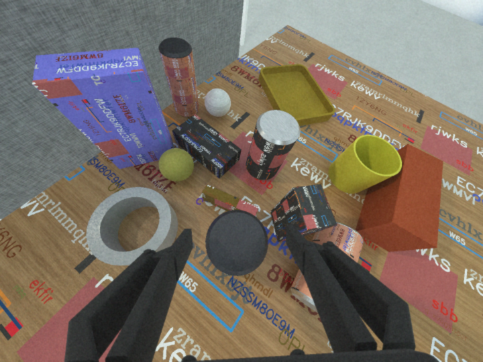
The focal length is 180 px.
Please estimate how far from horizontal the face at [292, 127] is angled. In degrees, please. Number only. 0
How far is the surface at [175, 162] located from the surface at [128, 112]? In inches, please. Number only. 3.6
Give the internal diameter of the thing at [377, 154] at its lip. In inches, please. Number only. 3.1
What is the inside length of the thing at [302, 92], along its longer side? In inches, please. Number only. 7.1
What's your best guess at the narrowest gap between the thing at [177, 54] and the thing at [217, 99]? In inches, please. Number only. 0.6
